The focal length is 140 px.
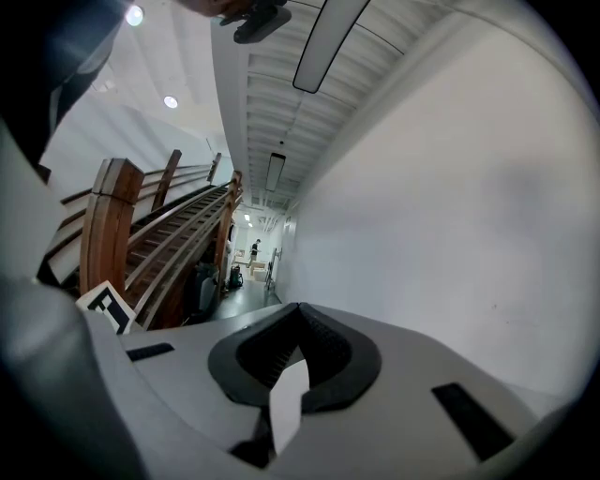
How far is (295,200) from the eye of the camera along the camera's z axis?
2.961m

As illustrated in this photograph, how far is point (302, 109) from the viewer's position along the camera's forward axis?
1160 mm

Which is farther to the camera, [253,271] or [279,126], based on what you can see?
[253,271]

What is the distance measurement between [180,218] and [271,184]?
5.394 feet

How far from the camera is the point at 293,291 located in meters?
2.017

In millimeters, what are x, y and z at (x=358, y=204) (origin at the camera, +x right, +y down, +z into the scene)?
(395, -225, 924)

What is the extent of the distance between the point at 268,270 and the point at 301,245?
2149mm

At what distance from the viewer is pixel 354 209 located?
957 millimetres

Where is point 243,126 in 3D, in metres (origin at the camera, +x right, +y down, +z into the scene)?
(-0.680, -1.307, 1.338)

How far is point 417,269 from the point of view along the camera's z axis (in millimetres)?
469

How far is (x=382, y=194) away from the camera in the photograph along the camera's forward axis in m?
0.713

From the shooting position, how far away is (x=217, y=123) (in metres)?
2.585

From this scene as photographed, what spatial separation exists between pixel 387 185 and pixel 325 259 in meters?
0.806

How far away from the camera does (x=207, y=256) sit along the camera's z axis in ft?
6.739

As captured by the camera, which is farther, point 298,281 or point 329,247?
point 298,281

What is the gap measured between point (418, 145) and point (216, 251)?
8.322 feet

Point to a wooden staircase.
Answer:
(141, 225)

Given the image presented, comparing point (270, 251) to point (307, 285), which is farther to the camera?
point (270, 251)
